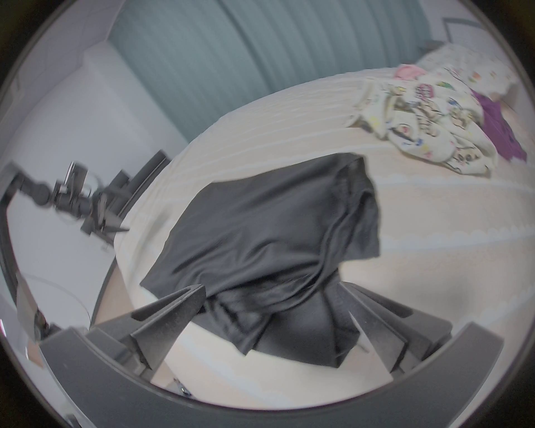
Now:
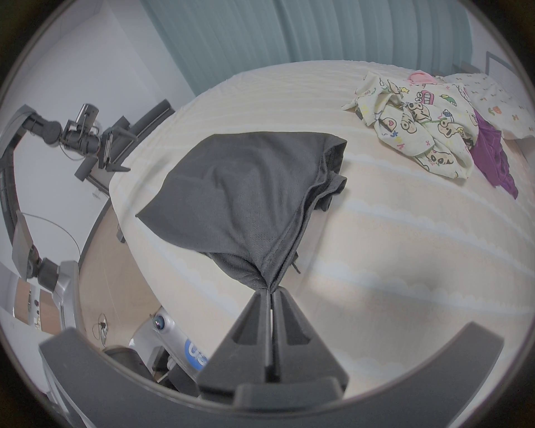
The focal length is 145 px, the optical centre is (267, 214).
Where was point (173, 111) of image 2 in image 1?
[169, 161]
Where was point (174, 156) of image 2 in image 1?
[174, 211]
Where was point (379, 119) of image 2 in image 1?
[391, 128]
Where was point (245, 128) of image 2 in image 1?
[245, 169]
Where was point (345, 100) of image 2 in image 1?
[343, 116]
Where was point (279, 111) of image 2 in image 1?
[279, 143]
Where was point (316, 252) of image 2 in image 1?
hidden
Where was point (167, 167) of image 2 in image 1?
[167, 223]
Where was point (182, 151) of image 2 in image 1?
[182, 204]
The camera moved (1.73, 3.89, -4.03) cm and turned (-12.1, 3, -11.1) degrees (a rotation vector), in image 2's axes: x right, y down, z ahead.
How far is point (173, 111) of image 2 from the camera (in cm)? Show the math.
In image 1: (169, 161)
Lens distortion: too large to triangulate
Estimated depth ≈ 164.9 cm
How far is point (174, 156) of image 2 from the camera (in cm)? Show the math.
In image 1: (174, 211)
Lens distortion: too large to triangulate
Estimated depth ≈ 35.8 cm
